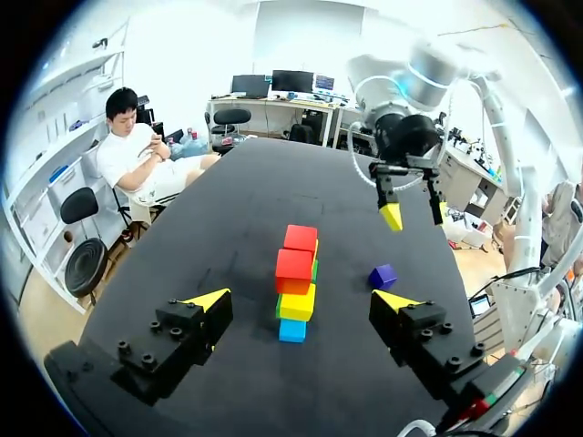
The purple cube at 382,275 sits 0.27 m from the camera.
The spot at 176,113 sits 1.72 m from the camera.
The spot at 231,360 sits 0.18 m from the camera.
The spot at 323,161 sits 0.61 m from the camera.
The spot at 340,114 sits 2.22 m from the camera.
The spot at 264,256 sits 0.31 m from the camera.
